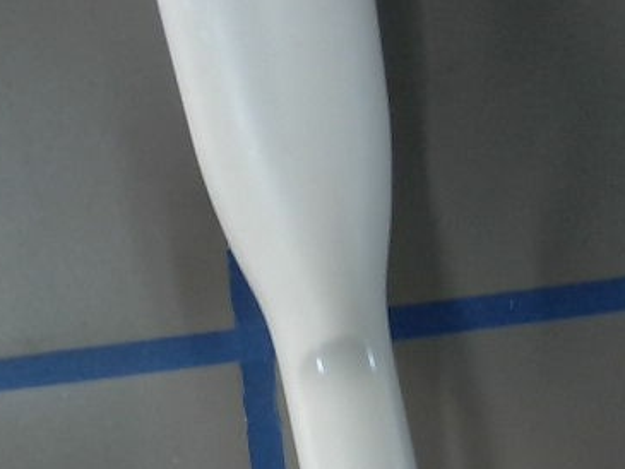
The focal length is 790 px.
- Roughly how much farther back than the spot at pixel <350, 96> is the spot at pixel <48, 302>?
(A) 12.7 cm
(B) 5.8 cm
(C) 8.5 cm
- (B) 5.8 cm
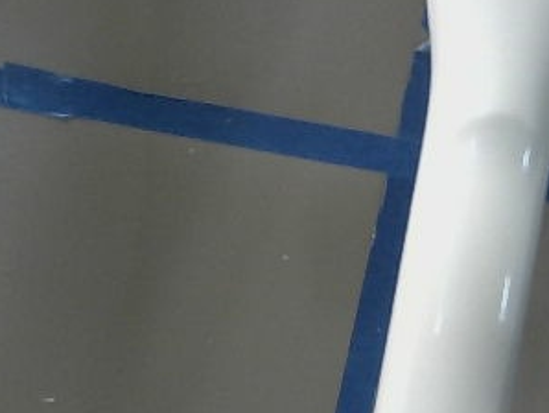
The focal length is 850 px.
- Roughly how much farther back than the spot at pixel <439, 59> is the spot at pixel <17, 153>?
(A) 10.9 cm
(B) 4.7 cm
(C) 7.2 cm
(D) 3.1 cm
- (C) 7.2 cm
